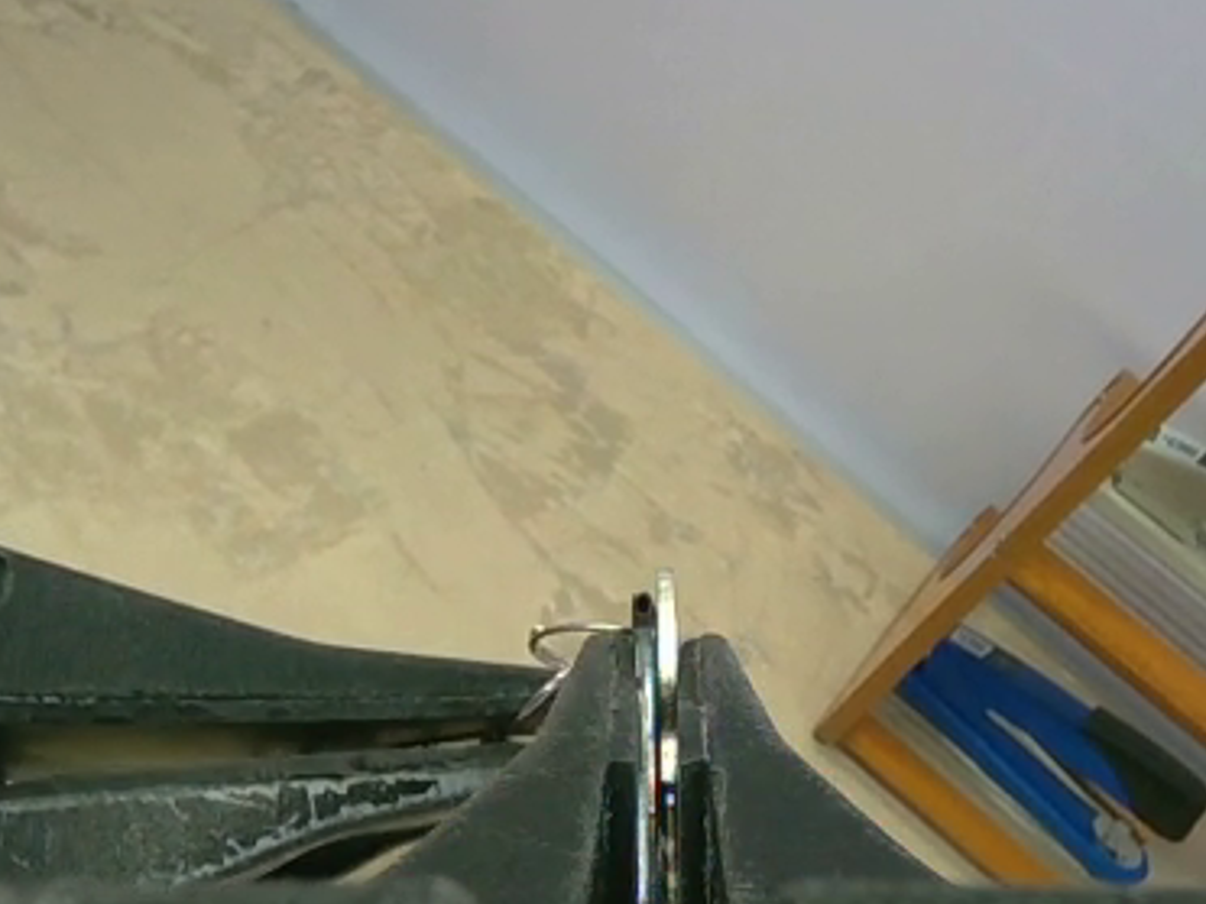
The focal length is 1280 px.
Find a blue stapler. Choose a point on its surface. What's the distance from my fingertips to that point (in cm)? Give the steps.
Where the fingertips would meet: pixel (659, 661), depth ≈ 15.0 cm
Blue stapler: pixel (1084, 769), depth ≈ 58.6 cm
Ahead = object depth - fingertip depth = 58.6 - 15.0 = 43.6 cm
Right of the fingertips ≈ 19.2 cm
Down from the fingertips ≈ 9.7 cm
Total distance = √(ahead² + right² + down²) = √(43.6² + 19.2² + 9.7²) = 48.6 cm
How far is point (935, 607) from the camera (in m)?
0.506
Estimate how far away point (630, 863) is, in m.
0.090
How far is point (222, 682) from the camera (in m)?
0.134
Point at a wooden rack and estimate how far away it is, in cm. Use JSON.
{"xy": [1006, 549], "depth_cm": 47.6}
